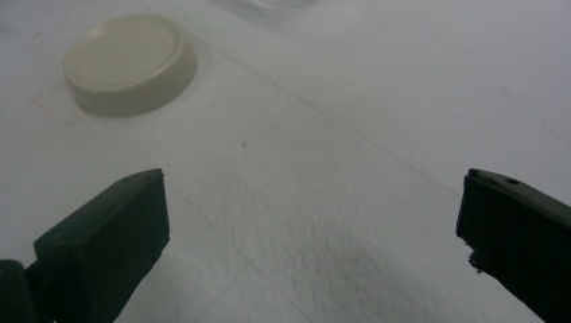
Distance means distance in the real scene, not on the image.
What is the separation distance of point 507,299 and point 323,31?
0.647 ft

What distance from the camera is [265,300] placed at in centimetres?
12.6

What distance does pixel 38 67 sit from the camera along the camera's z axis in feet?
0.714

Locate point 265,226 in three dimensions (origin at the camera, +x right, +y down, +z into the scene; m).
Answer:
(-0.009, 0.032, 0.143)

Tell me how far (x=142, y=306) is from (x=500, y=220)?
13.8 cm

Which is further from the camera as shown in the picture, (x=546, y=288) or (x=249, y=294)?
(x=249, y=294)

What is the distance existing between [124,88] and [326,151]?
12.6 cm

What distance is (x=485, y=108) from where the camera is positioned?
17.6 cm

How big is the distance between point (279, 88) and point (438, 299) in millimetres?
145

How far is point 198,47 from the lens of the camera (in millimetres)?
221

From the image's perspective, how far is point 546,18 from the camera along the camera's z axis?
22.0 centimetres

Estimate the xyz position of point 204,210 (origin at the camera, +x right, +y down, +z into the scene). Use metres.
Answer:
(-0.041, 0.025, 0.150)

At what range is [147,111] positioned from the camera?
0.187m

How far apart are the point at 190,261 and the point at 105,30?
0.178m

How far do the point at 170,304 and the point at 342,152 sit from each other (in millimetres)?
113

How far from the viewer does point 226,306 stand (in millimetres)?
126

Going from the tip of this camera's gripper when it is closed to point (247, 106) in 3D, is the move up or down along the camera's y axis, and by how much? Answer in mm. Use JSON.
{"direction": "up", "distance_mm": 41}

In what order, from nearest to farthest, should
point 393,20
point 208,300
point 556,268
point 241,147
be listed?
point 556,268
point 208,300
point 241,147
point 393,20

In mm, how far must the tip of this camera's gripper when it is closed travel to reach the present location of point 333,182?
45

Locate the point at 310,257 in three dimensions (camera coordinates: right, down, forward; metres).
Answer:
(0.012, 0.044, 0.134)

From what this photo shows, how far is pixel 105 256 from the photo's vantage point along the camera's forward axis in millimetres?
61

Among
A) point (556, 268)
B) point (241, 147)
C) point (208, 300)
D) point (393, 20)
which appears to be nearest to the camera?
point (556, 268)

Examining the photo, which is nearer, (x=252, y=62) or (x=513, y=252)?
(x=513, y=252)

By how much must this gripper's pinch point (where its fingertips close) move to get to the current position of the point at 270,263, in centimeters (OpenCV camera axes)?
(-1.6, 4.0, 2.2)

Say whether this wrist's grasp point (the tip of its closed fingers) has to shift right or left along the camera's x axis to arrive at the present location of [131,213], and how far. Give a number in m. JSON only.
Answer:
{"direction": "left", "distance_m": 0.046}

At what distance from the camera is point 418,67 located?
0.197 m
